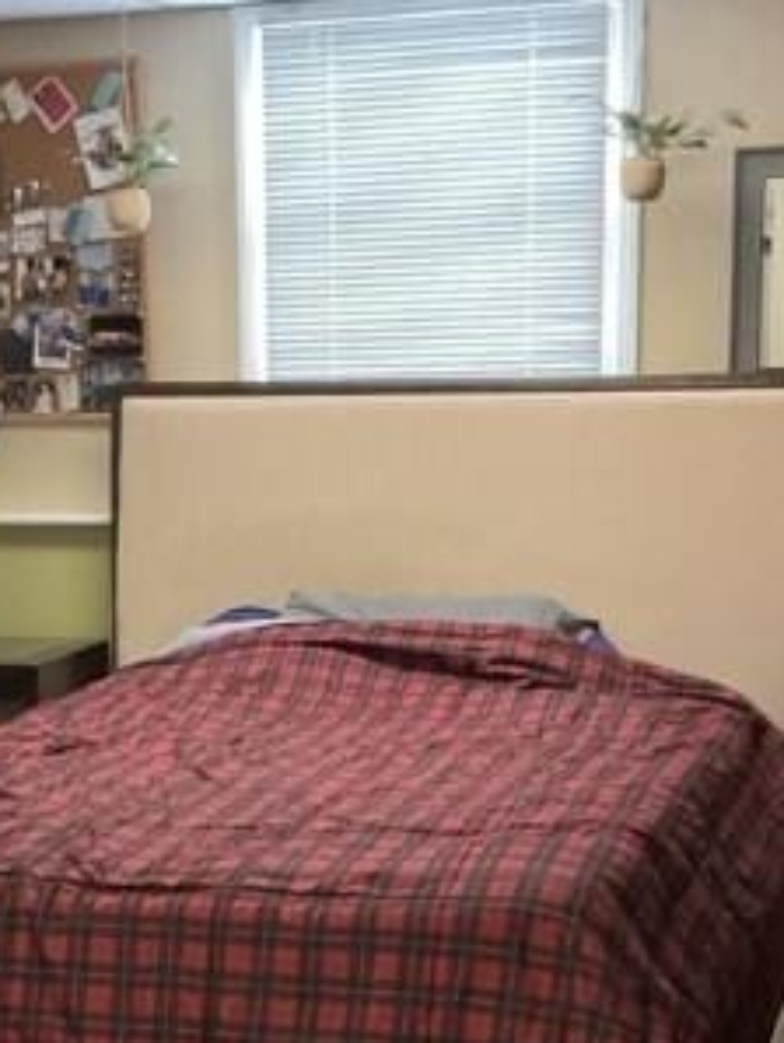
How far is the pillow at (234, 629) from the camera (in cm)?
491.0
